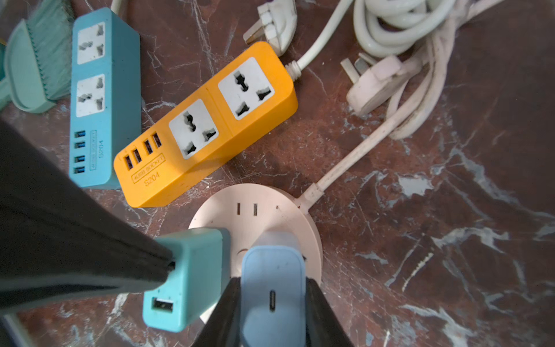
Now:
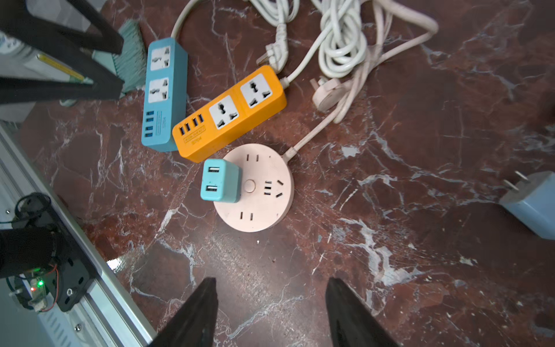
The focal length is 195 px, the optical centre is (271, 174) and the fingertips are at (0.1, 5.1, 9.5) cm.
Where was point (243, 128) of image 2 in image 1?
[229, 152]
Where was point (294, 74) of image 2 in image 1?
[310, 54]
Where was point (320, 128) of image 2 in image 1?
[364, 150]
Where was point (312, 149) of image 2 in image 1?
[347, 182]
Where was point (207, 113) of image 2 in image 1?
[167, 131]
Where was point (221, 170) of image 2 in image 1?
[180, 267]
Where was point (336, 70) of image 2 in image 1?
[392, 42]
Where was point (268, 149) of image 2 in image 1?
[273, 192]
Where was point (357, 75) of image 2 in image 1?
[439, 46]
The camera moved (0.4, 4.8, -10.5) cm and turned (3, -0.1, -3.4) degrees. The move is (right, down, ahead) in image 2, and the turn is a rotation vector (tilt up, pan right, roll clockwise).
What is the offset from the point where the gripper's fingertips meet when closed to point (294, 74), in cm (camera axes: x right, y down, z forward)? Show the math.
Match in image 1: (310, 54)
Lens distortion: small
With the camera's turn undone = (310, 54) rotated by (-3, 0.1, 3.4) degrees = (316, 70)
Parallax in x = 316 − 294 = 22 px
Pixels from centre = 316 − 271 = 45 px
Depth = (focal length × move right − pixels from centre × move ahead) ÷ parallax = (195 × 0.4 − 45 × (-10.5)) ÷ 22 = (78 − (-472.5)) ÷ 22 = 550.5 ÷ 22 = 25.0 cm
Right of the camera ≈ 3.0 cm
Down from the camera ≈ -12.0 cm
From the fingertips = (right, down, depth) − fingertips = (3.0, -12.0, 25.0) − (0.1, 5.1, 9.5) = (2.9, -17.1, 15.5) cm
If I closed now, would that point be between the fingertips? no
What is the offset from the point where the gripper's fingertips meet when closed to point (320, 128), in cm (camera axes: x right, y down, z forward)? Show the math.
Match in image 1: (364, 150)
Lens distortion: small
With the camera's turn undone = (364, 150) rotated by (-3, 0.1, 3.4) degrees = (365, 166)
Parallax in x = 365 − 320 = 45 px
Pixels from centre = 365 − 271 = 94 px
Depth = (focal length × move right − pixels from centre × move ahead) ÷ parallax = (195 × 0.4 − 94 × (-10.5)) ÷ 45 = (78 − (-987)) ÷ 45 = 1065 ÷ 45 = 23.7 cm
Right of the camera ≈ 5.9 cm
Down from the camera ≈ -5.3 cm
From the fingertips = (right, down, depth) − fingertips = (5.9, -5.3, 23.7) − (0.1, 5.1, 9.5) = (5.8, -10.4, 14.2) cm
If I closed now, would that point be between the fingertips? no
